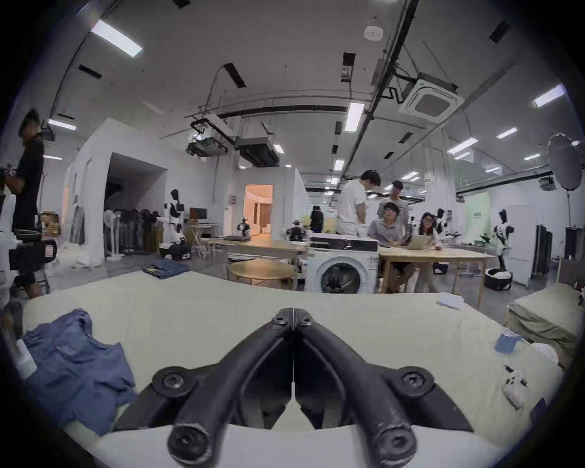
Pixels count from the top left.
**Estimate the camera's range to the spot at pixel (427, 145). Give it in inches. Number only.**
187.2

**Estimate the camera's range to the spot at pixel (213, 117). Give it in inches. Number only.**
126.8

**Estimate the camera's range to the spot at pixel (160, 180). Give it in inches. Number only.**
154.7

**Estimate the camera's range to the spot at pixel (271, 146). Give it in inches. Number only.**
210.8

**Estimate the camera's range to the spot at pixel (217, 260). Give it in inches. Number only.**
148.0

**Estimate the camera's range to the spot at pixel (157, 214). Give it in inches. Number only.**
134.2

